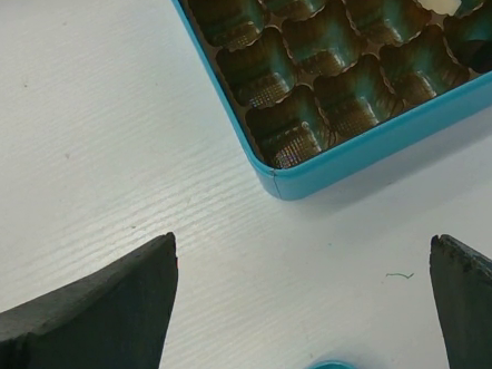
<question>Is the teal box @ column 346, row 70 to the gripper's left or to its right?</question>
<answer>right</answer>
